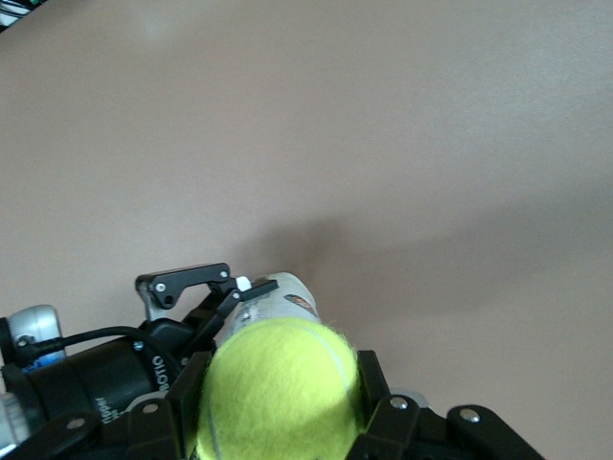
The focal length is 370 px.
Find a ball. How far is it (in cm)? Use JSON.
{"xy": [280, 387], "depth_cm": 12.0}
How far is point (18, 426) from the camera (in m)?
0.167
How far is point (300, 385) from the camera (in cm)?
12.0
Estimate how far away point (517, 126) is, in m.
0.334
